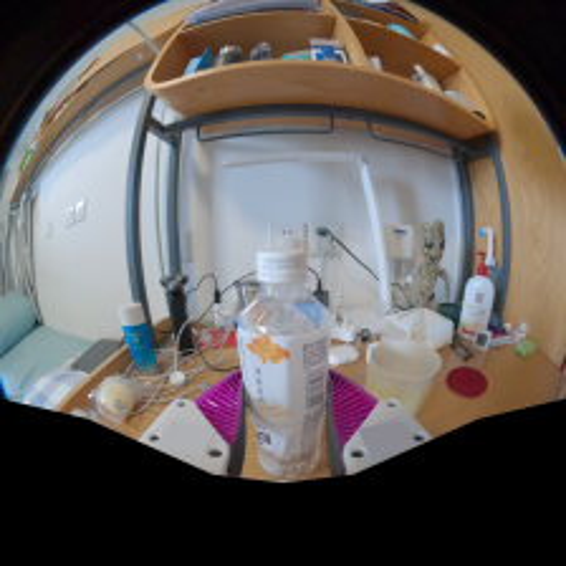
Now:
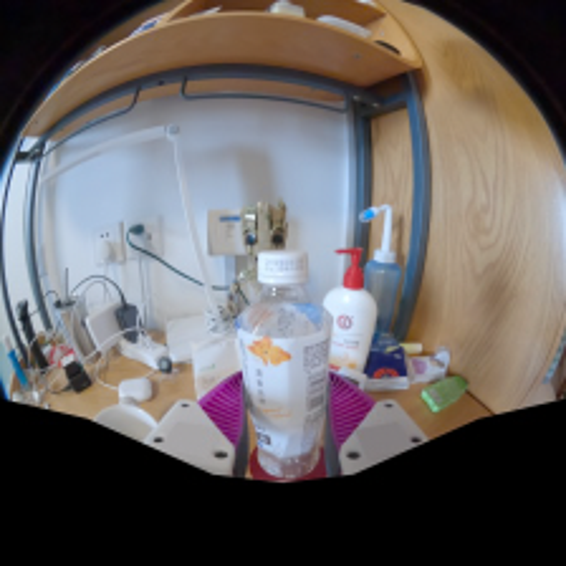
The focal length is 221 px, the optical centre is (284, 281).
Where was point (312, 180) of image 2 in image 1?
[438, 207]
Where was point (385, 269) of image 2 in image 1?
[490, 269]
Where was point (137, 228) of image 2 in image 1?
[322, 231]
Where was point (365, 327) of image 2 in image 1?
[489, 302]
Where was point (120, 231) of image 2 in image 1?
[304, 231]
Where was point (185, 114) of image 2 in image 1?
[351, 145]
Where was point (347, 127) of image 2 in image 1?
[454, 169]
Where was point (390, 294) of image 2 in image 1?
[494, 286]
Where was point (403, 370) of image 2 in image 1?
[505, 333]
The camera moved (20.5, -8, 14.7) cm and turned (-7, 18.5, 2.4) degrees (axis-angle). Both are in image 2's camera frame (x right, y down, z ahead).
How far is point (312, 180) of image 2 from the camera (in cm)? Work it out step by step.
In image 1: (438, 207)
Lens distortion: too large to triangulate
Depth ≈ 43.9 cm
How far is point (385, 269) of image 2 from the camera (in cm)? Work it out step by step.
In image 1: (490, 269)
Lens distortion: too large to triangulate
Depth ≈ 33.6 cm
